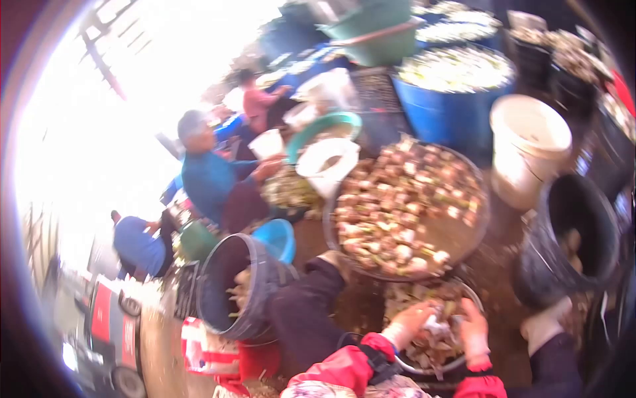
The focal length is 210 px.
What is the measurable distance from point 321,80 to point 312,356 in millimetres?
2114

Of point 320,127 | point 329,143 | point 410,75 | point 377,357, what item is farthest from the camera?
point 320,127

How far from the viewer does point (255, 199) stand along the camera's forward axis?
1.01 m

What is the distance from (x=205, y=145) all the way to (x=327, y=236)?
834mm

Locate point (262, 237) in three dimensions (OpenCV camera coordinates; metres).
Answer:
(-0.439, 0.193, 1.147)

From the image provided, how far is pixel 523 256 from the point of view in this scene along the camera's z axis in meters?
0.40

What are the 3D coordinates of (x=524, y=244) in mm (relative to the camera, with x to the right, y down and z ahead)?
(551, 117, 407)

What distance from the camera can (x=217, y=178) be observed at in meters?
1.09

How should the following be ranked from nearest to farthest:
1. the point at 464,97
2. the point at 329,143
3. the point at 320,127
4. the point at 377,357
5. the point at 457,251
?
1. the point at 377,357
2. the point at 457,251
3. the point at 464,97
4. the point at 329,143
5. the point at 320,127

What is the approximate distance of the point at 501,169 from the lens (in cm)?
58.3

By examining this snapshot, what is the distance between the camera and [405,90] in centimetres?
78.0

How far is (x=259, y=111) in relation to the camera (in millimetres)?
1796

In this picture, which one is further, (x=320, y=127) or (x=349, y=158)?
(x=320, y=127)

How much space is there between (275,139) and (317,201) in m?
0.79

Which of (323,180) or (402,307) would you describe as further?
(323,180)

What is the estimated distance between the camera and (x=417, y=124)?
0.92 meters

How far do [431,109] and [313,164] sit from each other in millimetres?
649

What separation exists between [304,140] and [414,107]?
928 millimetres

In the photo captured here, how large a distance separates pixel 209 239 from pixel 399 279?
135.3 centimetres

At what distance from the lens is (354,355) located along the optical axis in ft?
1.04

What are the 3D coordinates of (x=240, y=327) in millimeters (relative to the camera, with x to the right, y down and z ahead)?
(-278, 352, 466)

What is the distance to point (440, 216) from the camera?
2.039 ft
